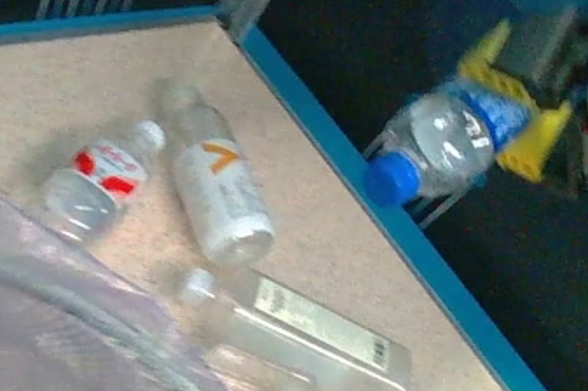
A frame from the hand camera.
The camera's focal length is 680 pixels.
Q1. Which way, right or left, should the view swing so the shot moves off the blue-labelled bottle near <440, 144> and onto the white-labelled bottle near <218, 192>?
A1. left

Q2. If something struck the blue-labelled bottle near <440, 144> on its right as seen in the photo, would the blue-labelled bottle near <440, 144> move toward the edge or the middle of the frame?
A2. the middle

